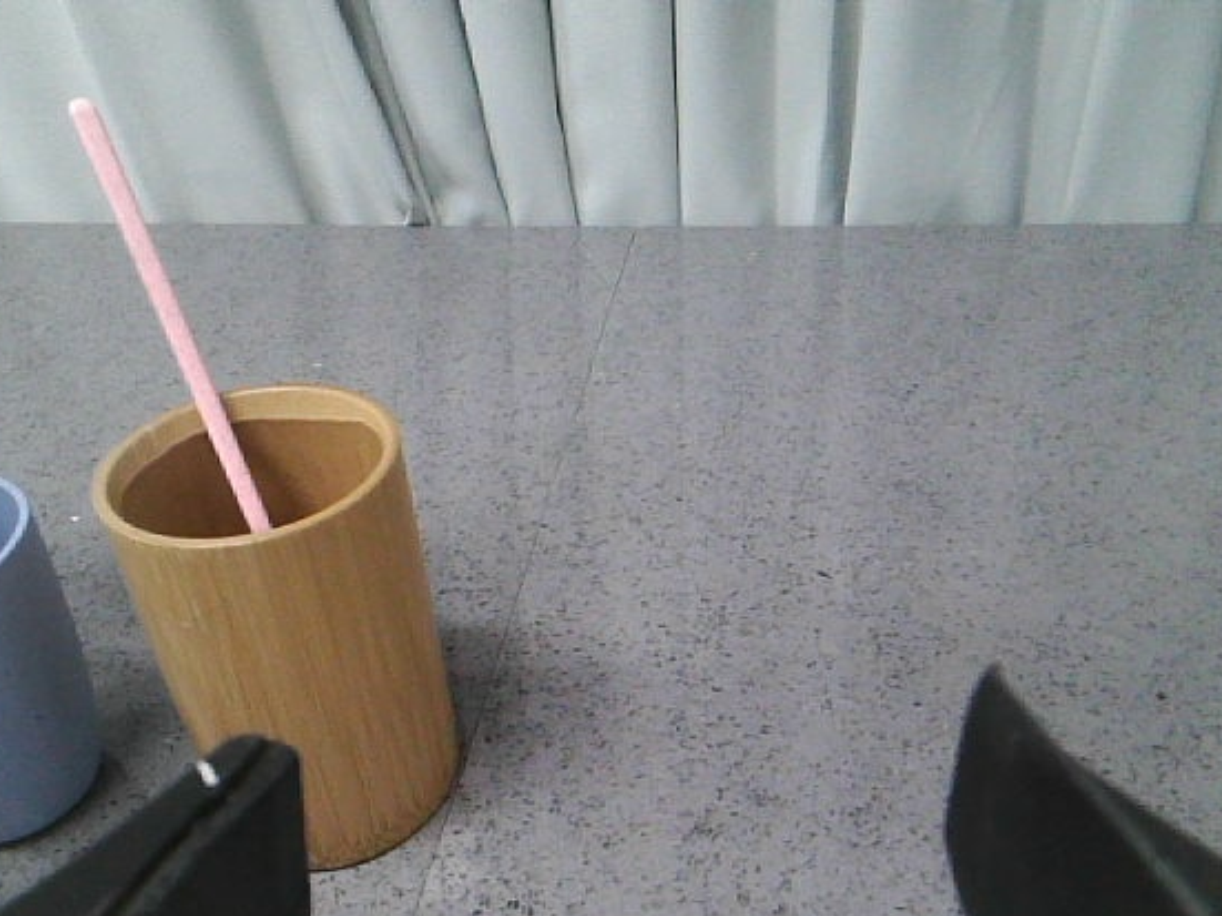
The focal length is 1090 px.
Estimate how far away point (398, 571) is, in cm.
30.6
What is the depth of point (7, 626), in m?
0.319
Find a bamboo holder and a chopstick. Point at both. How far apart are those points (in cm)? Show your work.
Bamboo holder: at (284, 644), depth: about 29.2 cm
Chopstick: at (167, 311), depth: about 31.4 cm
Difference across the image: about 10.0 cm
Depth difference = 31.4 - 29.2 = 2.2 cm
Straight-line distance = sqrt(difference across the image^2 + depth difference^2) = sqrt(10.0^2 + 2.2^2) = 10.2 cm
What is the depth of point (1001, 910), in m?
0.102
